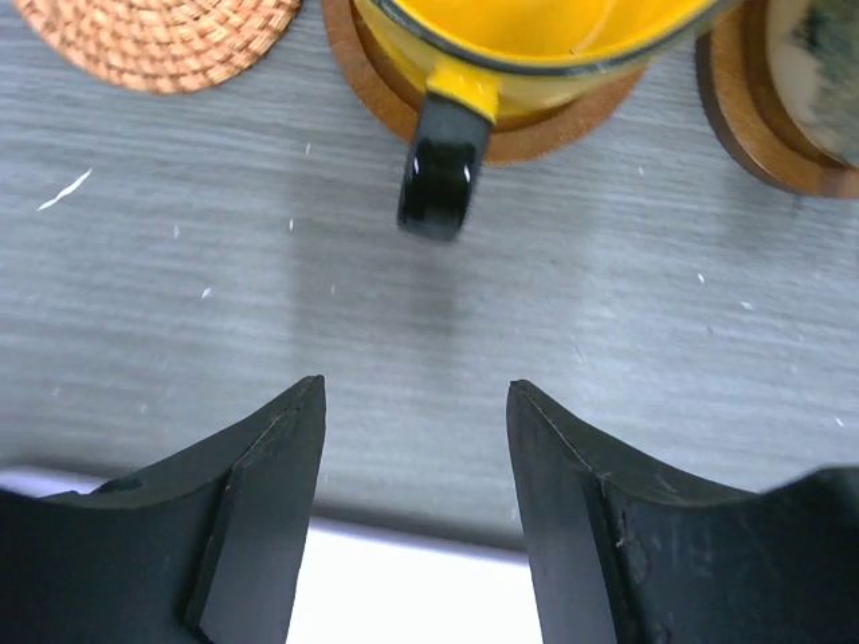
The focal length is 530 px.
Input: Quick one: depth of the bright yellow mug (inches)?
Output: Looks like 3.6 in.
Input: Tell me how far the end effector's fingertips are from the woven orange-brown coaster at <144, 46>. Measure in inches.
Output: The gap is 5.7 in.
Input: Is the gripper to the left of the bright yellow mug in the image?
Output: yes
